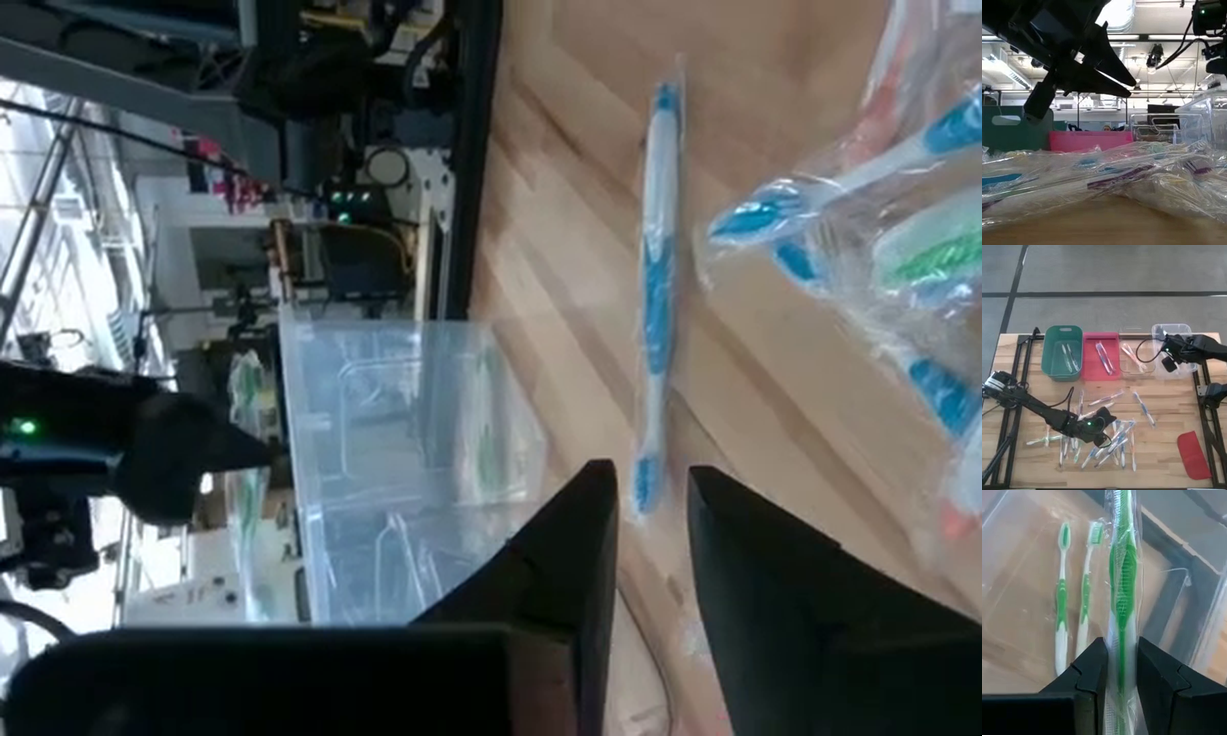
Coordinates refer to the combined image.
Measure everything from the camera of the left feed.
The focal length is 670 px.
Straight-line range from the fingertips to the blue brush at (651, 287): 17.9 cm.
